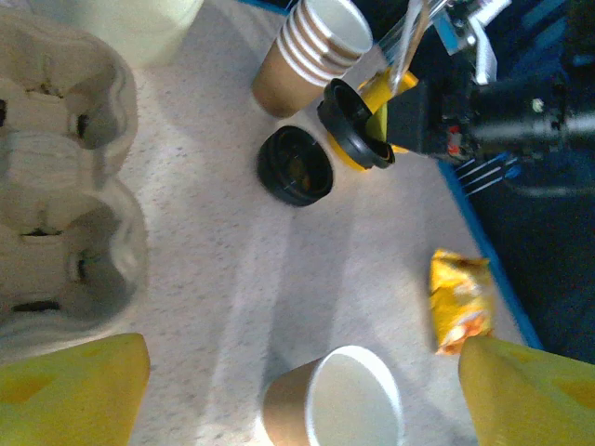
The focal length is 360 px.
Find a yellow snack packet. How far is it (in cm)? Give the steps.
Position in the image: (460, 297)
Edges: (429, 301), (494, 301)
Size in the image = 494 - 429 = 65 px
Actual size: about 9.2 cm
Distance = focal length * actual size / size in the image = 360 * 9.2 / 65 = 51.0 cm
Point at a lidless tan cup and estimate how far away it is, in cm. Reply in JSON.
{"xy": [344, 411], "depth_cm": 26.9}
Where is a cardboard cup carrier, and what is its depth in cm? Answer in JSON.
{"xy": [56, 186], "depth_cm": 20.6}
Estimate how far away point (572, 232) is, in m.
0.59
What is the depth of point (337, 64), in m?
0.37
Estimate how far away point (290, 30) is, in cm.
36.5
